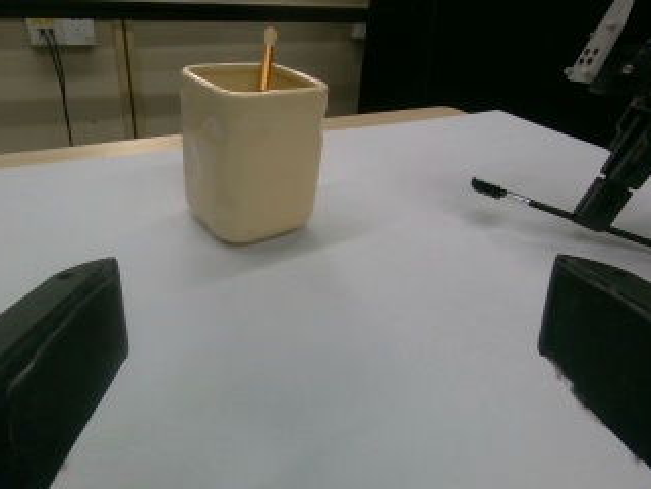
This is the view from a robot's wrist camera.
1. Compute the depth of the cream cup seen at (253, 143) in camera coordinates.
Maybe 27.2 centimeters.
2. Compute the depth of the point at (137, 90) in camera coordinates.
Maybe 141.2 centimeters.
3. Compute the depth of the point at (487, 29) in camera coordinates.
Maybe 133.9 centimeters.
4. Compute the depth of the point at (15, 92) in camera coordinates.
Maybe 118.5 centimeters.
5. Compute the depth of the point at (173, 214) in camera coordinates.
Maybe 34.5 centimeters.
